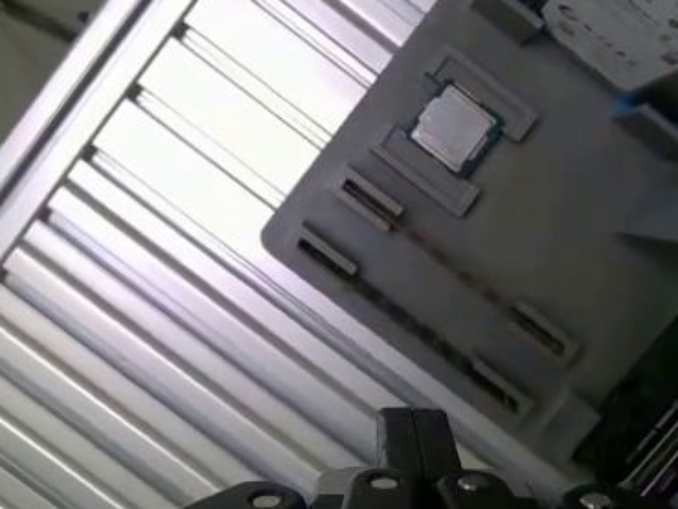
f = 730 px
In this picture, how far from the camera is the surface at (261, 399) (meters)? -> 0.385 meters
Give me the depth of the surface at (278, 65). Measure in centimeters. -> 36.9 centimeters
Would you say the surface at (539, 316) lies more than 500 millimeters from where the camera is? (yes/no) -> no
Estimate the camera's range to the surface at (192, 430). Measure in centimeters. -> 38.7 centimeters
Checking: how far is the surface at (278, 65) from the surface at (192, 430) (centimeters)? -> 19.6 centimeters
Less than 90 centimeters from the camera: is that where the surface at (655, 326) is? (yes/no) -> yes
